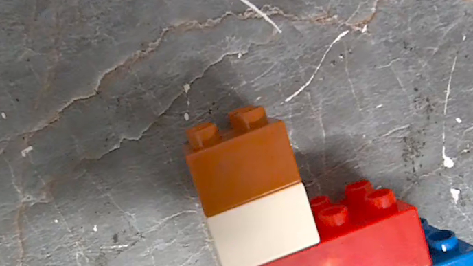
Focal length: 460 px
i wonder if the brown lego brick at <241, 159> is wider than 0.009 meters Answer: Yep
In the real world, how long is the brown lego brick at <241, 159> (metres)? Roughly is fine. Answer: 0.03 meters
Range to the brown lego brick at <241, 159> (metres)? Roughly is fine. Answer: 0.14 meters
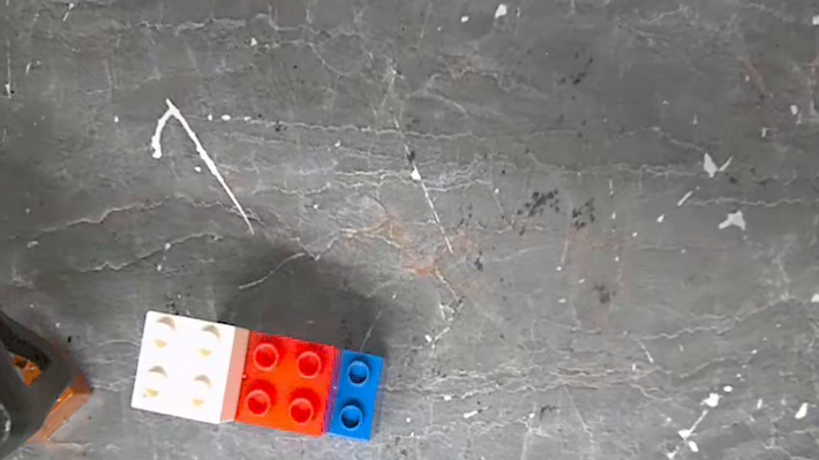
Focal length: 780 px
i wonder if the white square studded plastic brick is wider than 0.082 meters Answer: Nope
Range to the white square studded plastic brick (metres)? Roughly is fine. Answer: 0.27 meters
